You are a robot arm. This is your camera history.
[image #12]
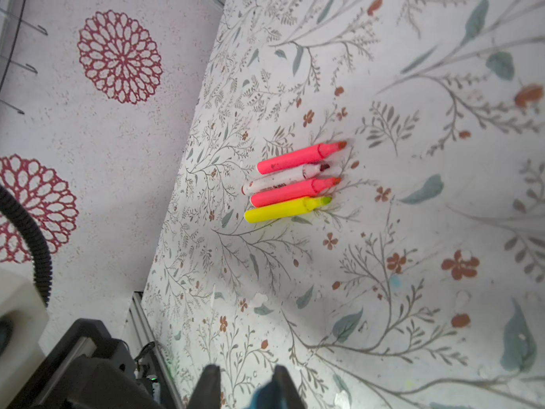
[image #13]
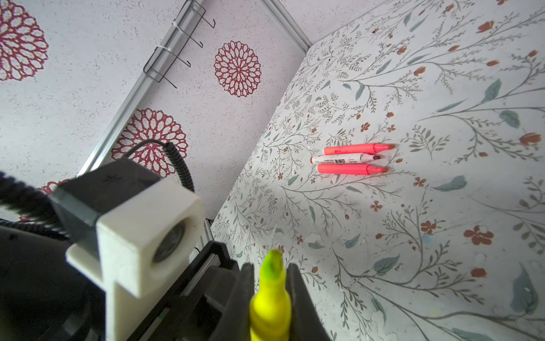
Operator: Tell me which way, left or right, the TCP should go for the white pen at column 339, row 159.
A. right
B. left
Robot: A
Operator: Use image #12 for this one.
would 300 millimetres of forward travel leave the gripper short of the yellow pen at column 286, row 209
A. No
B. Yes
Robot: A
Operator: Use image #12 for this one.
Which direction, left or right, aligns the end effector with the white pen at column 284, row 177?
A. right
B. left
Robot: A
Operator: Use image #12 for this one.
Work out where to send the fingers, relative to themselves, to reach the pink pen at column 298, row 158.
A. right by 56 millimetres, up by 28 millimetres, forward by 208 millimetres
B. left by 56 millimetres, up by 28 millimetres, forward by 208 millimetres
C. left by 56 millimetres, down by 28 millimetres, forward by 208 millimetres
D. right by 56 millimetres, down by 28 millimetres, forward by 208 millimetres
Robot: A
